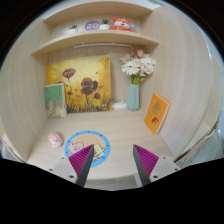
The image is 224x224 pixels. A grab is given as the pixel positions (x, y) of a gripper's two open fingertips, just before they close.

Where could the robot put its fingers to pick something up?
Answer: [[50, 144], [61, 136]]

